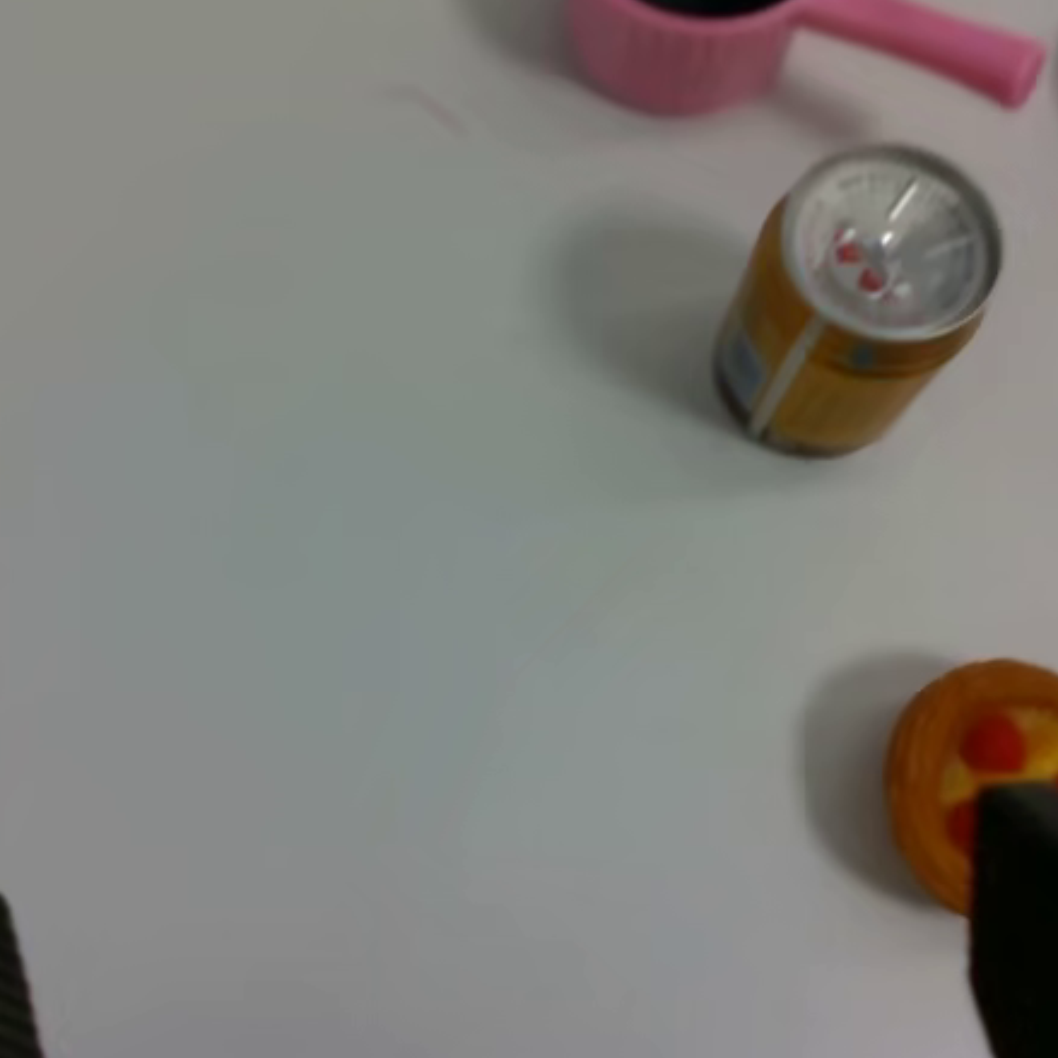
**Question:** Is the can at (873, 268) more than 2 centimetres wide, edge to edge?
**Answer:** Yes

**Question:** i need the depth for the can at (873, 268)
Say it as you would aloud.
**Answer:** Thirty-nine centimetres

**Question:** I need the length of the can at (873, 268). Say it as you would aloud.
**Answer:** Ten centimetres

